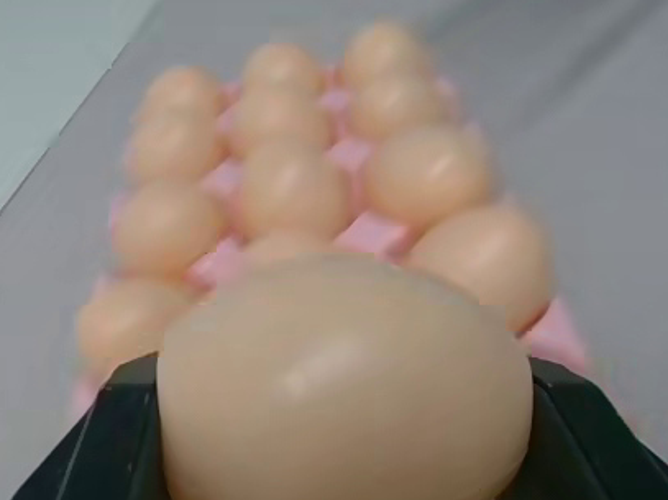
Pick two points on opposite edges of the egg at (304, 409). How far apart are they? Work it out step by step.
Real span ≈ 4.6 cm
Edges: (160, 409), (532, 409)
Span in the image = 532 - 160 = 372 px
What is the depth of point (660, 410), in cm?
17.5
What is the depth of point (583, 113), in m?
0.271
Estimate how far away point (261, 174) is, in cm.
20.5
